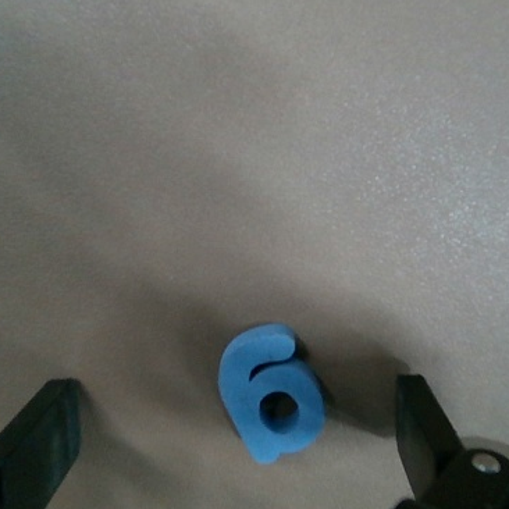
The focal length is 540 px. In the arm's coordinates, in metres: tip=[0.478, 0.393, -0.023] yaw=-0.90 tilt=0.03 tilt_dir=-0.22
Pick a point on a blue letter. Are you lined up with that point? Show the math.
Blue letter: pixel (271, 395)
Going straight down, the gripper lands at: (239, 384)
Error right in the image ~ 0.010 m
Error up in the image ~ 0.006 m, ignoring height (the point only appears below the landing spot because of the viewpoint)
Image right, in the arm's axes = (cos(yaw), sin(yaw)) = (cos(-0.90), sin(-0.90)) = (0.622, -0.783)
Image up, in the arm's axes = (-sin(yaw), cos(yaw)) = (0.783, 0.622)
Move = error right * image right + error up * image up = 0.010 * (0.622, -0.783) + 0.006 * (0.783, 0.622) = (0.011, -0.004) m
Goal = tip + move = (0.478, 0.393) + (0.011, -0.004) = (0.489, 0.389) m
Length of the move = sqrt(0.011**2 + (-0.004)**2) = 0.012 m
Lined up (within 0.02 m)? 0.012 < 0.02, so yes
